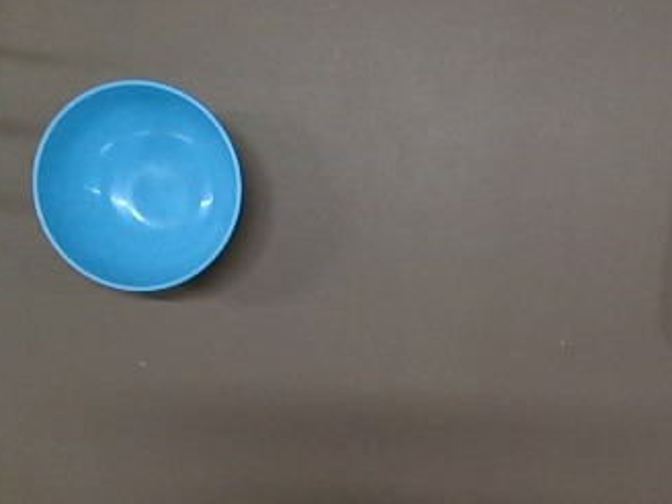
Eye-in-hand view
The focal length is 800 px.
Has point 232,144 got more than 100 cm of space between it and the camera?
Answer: no
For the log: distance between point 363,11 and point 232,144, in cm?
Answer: 13.7 cm
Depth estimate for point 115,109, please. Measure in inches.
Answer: 21.5 in
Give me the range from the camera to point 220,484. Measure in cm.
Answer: 58.0 cm
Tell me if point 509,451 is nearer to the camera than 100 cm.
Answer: yes
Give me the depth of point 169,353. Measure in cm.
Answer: 58.3 cm
